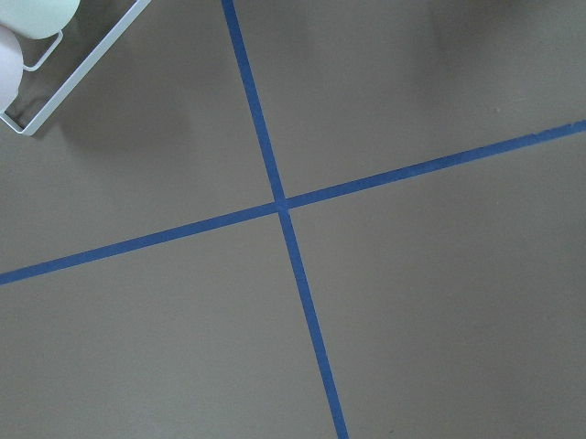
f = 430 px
Work out how far the spot at pixel (53, 366) is from the camera's viewpoint. (in millimeters) Digits only.
392

Tell me how far it is between the spot at pixel (53, 366) and the spot at pixel (32, 104). (in millimeters) Digits only.
239

depth of the spot at pixel (330, 56)
(in millimeters) Digits only.
372

i need the depth for the spot at pixel (293, 346)
(in millimeters) Digits only.
387

Depth to the spot at pixel (329, 118), please. (in millimeters) Digits only.
375

I want to know how far the spot at pixel (199, 292) is from the camera. (in millimeters) Digits only.
386

Estimate how far from the lens the spot at pixel (32, 104) is. (in millimeters) Digits only.
378

